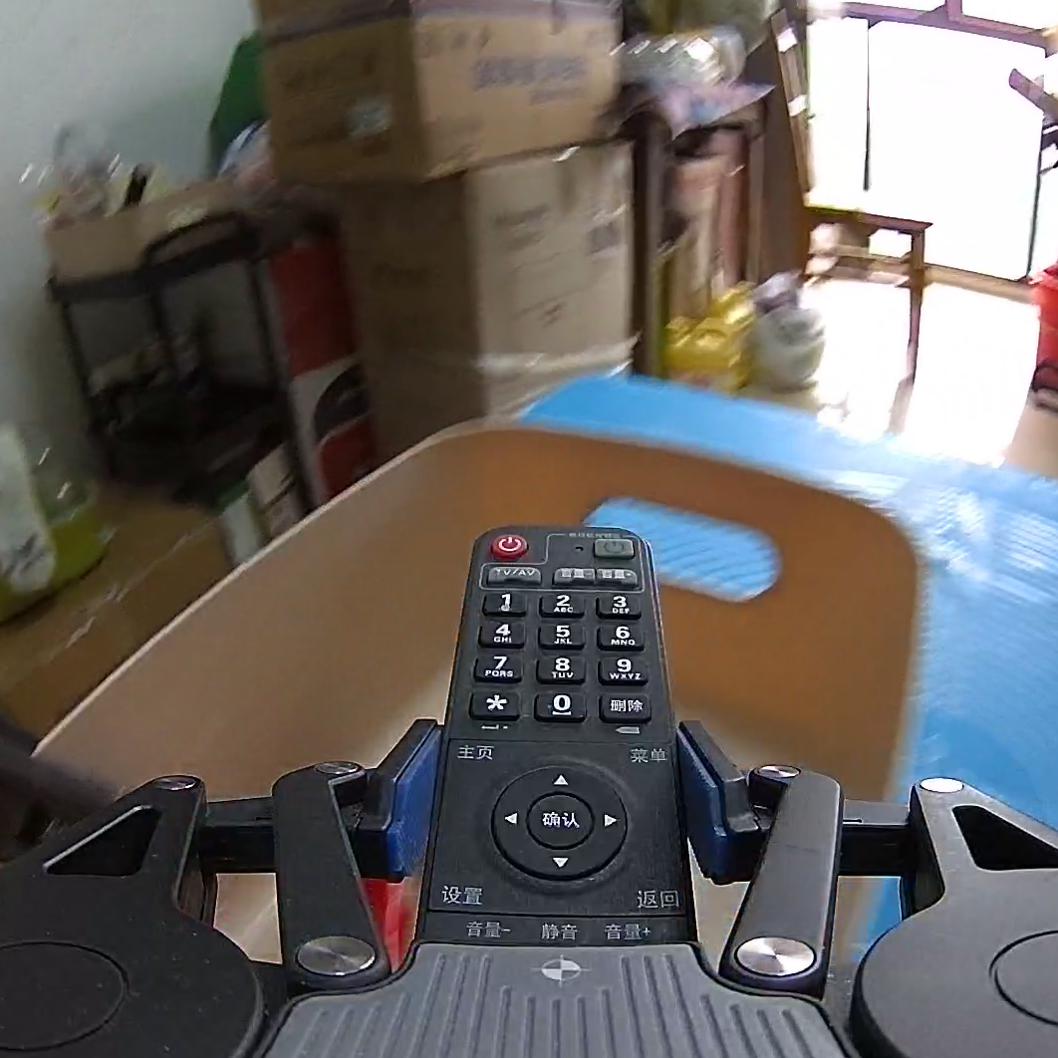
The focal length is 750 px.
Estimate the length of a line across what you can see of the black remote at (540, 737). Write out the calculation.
Real size ~ 3.6 cm
Edges: (445, 737), (674, 737)
Apparent size = 674 - 445 = 229 px
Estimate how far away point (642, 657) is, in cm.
12.6
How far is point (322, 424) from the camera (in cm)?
110.1
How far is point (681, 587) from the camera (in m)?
0.310
